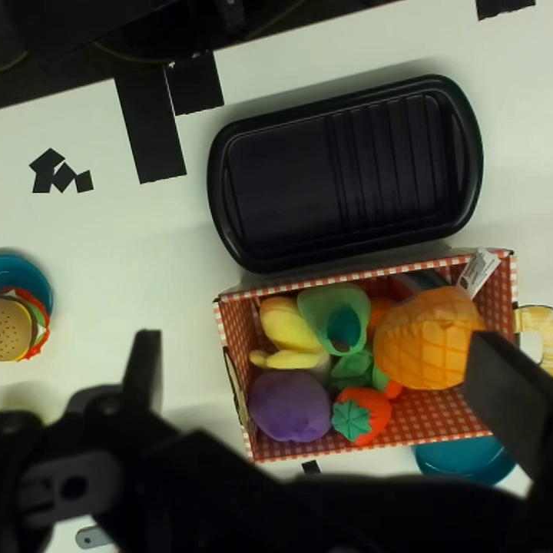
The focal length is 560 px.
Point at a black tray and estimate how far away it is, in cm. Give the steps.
Position in the image: (344, 175)
Edges: (211, 210), (482, 145)
Span in the image = sqrt((482 - 211)^2 + (210 - 145)^2) = 279 px
Actual span ≈ 25.9 cm
Distance from the camera = focal length * actual span / span in the image = 560 * 25.9 / 279 = 52.0 cm
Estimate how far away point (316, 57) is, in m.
0.540
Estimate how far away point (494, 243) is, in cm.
57.8
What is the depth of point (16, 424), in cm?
10.7
